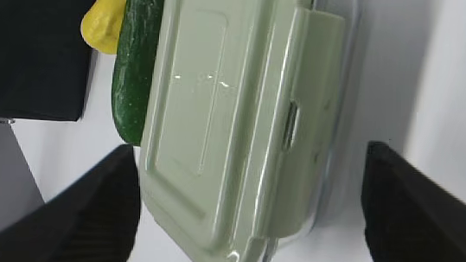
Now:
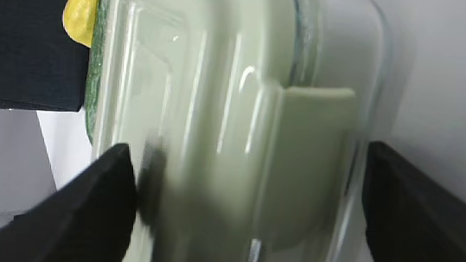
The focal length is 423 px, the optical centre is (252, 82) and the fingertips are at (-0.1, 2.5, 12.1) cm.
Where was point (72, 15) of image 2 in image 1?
[93, 23]
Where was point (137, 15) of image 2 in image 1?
out of view
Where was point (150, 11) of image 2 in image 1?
out of view
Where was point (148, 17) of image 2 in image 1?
out of view
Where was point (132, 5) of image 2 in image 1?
out of view
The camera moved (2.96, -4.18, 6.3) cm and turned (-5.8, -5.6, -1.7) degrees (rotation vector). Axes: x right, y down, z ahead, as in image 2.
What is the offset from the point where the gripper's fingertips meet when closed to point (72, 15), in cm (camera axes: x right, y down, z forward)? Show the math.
Same point in image 1: (93, 23)
Lens distortion: small
Corrected for the turn = (93, 23) rotated by (5.8, 5.6, 1.7) degrees = (138, -23)
Disparity in x = 138 − 72 = 66 px
Pixels from centre = 138 − 252 = -114 px
Depth = (focal length × move right − pixels from centre × move ahead) / disparity = (423 × 2.96 − (-114) × 6.3) / 66 = (1252.08 − (-718.2)) / 66 = 1970.28 / 66 = 29.9 cm
Right of the camera = (x − centre x) × depth / focal length = (72 − 252) × 29.9 / 423 = -12.7 cm
Down from the camera = (y − centre y) × depth / focal length = (15 − 82) × 29.9 / 423 = -4.7 cm
Offset = (right, down, depth) − fingertips = (-12.7, -4.7, 29.9) − (-0.1, 2.5, 12.1) = (-12.6, -7.2, 17.8) cm
Between the fingers? no
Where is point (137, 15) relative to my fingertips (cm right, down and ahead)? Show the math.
Same point in image 1: out of view, so can't triangulate
Depth ≈ 13.0 cm
Right of the camera = (x − centre x) × depth / focal length = (137 − 252) × 13.0 / 423 = -3.5 cm
Down from the camera = (y − centre y) × depth / focal length = (15 − 82) × 13.0 / 423 = -2.1 cm
Offset = (right, down, depth) − fingertips = (-3.5, -2.1, 13.0) − (-0.1, 2.5, 12.1) = (-3.4, -4.6, 0.9) cm
Between the fingers? no
